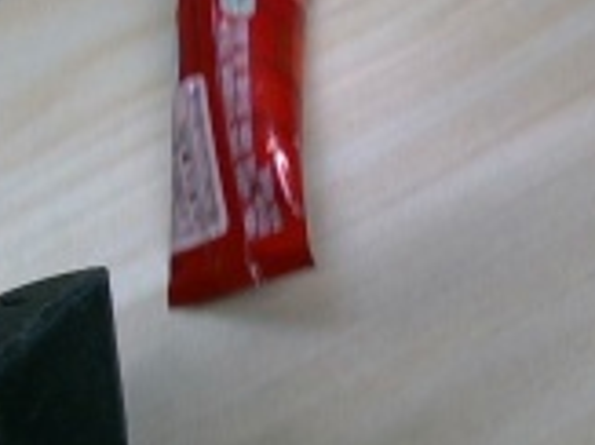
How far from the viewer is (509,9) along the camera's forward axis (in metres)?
0.141

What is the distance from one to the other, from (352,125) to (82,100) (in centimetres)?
4.7

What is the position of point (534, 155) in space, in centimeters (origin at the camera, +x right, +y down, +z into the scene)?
(3.9, -1.1, 12.8)

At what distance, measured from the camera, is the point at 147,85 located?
0.144 metres

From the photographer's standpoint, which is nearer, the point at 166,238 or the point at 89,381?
the point at 89,381

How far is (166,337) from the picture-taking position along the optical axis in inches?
4.89

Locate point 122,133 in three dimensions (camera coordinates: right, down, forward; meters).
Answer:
(-0.029, -0.015, 0.141)

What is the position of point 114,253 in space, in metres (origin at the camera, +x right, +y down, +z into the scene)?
(-0.028, 0.005, 0.131)

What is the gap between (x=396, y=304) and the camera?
12.1 cm

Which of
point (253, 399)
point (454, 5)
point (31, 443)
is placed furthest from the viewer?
point (454, 5)

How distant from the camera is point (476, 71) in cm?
13.6

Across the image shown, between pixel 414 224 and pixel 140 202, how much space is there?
45mm

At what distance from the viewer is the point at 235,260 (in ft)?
0.389

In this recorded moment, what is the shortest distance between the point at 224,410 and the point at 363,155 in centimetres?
4.6

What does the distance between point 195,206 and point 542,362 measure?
2.25 inches

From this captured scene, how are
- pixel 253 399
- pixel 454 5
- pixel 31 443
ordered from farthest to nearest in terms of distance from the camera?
pixel 454 5, pixel 253 399, pixel 31 443

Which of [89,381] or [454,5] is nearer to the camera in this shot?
[89,381]

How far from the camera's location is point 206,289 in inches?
4.81

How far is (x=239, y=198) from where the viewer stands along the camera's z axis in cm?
11.9

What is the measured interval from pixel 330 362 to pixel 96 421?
42mm

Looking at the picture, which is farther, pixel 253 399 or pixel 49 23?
pixel 49 23

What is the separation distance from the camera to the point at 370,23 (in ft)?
0.470

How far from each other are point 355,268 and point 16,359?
0.202 ft
